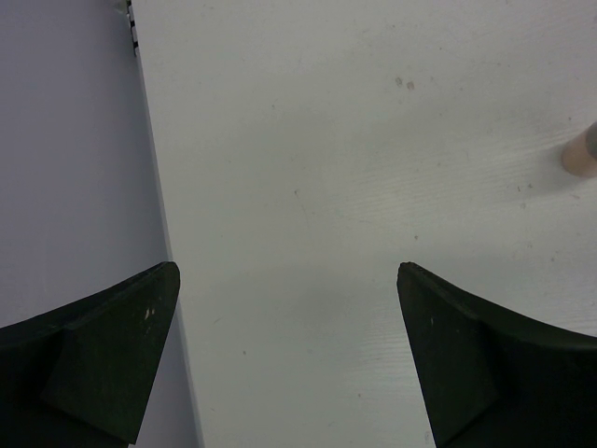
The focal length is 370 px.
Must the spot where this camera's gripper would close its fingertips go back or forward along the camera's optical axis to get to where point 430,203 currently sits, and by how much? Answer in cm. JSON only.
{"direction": "forward", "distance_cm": 16.1}

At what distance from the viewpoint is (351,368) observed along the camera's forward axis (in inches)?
13.62

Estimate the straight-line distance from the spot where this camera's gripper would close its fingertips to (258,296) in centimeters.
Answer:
24.9

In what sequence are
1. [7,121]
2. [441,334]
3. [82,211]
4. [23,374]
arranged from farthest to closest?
[82,211], [7,121], [441,334], [23,374]

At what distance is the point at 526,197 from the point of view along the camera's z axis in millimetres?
280

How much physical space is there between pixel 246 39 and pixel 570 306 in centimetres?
38.5

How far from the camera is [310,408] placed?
1.202 feet

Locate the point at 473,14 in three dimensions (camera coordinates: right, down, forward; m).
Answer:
(0.140, -0.174, 0.292)

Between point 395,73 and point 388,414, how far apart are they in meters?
0.308

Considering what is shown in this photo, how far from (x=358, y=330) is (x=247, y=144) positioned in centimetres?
22.1

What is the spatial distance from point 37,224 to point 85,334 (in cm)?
33.6

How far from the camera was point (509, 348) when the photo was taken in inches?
2.76

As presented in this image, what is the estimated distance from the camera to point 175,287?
0.484 feet

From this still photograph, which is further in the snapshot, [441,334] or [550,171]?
[550,171]

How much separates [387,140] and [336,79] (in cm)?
7.8

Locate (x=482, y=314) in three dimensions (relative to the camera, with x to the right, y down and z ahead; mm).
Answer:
(45, 21, 89)

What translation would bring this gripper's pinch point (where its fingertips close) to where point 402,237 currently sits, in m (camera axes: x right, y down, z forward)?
(0.096, -0.009, 0.172)

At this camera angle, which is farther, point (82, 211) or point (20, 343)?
point (82, 211)

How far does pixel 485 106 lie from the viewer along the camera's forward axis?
29.0cm

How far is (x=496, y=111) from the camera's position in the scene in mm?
287

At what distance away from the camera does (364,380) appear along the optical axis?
1.118 ft

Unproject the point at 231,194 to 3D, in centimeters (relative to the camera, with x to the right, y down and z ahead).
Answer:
(-7.6, -3.7, 40.0)

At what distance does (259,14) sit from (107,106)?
0.717ft

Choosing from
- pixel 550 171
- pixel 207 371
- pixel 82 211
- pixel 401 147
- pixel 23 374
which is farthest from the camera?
pixel 207 371

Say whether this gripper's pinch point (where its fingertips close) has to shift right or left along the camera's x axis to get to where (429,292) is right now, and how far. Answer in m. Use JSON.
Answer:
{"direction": "right", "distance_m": 0.046}

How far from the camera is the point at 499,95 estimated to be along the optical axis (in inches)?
11.25

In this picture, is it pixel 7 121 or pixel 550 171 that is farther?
pixel 7 121
